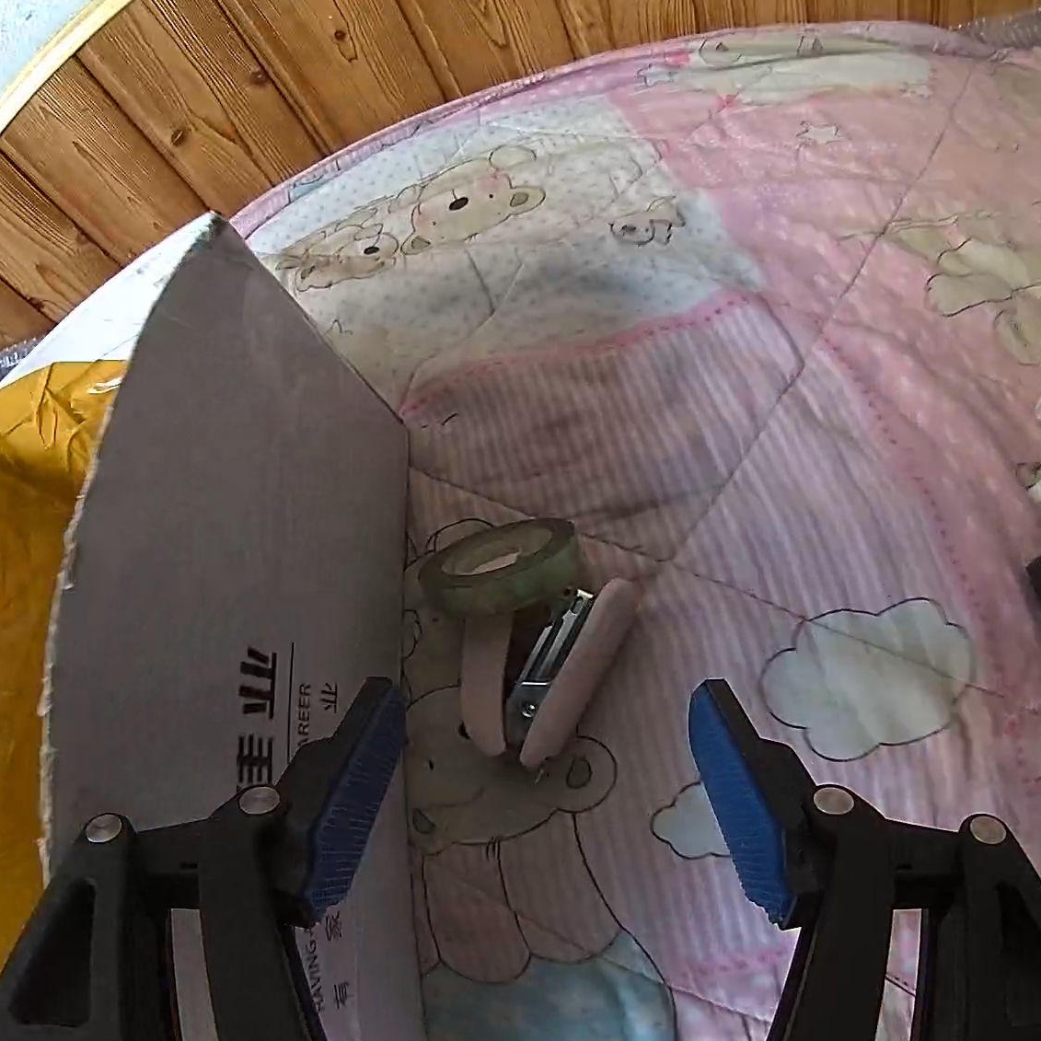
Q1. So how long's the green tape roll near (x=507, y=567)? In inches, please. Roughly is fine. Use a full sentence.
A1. From one end to the other, the green tape roll near (x=507, y=567) is roughly 2 inches.

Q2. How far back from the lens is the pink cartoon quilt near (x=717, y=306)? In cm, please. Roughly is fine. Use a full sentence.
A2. The camera is separated from the pink cartoon quilt near (x=717, y=306) by 20 centimeters.

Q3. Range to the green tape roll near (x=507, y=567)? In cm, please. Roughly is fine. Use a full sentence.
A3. The green tape roll near (x=507, y=567) appears at a camera distance of 16 centimeters.

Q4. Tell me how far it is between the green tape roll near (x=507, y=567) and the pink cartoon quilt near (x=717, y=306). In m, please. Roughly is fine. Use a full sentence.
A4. The straight-line distance between the green tape roll near (x=507, y=567) and the pink cartoon quilt near (x=717, y=306) is 0.13 meters.

